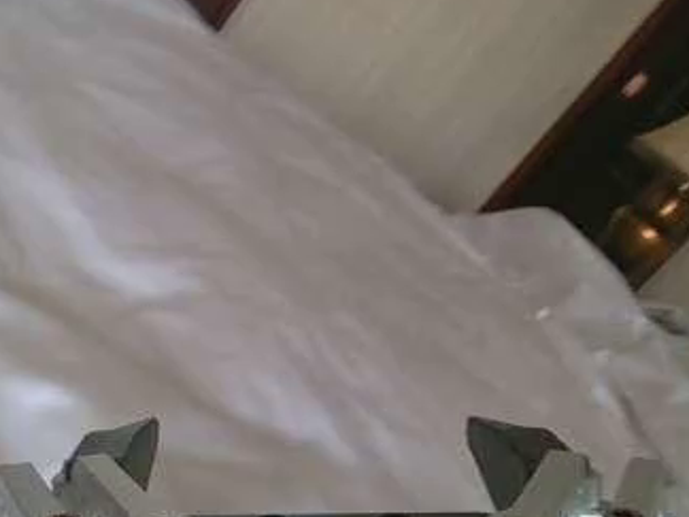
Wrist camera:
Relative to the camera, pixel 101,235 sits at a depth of 51.9 cm.
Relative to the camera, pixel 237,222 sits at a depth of 70.9 cm.
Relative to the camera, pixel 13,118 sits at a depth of 56.8 cm.
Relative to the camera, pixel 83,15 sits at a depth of 99.8 cm.
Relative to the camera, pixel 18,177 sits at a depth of 51.0 cm.
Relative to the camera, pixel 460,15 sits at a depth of 363.4 cm.
